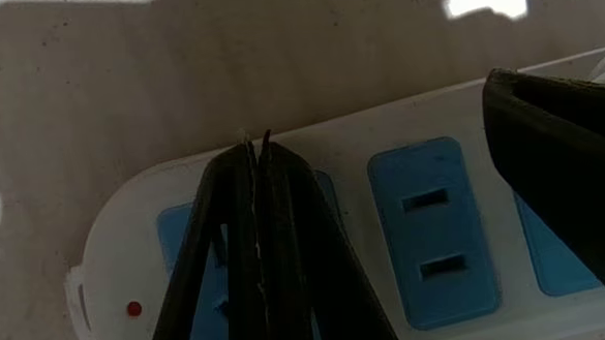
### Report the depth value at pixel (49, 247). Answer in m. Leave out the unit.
0.156

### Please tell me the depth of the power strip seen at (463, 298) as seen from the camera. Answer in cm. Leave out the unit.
14.9

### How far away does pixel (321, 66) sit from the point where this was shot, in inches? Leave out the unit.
6.6

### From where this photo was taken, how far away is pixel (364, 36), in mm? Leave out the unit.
171

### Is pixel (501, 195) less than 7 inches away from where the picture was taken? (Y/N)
Y.

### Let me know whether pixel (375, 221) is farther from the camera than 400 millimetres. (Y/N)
N.

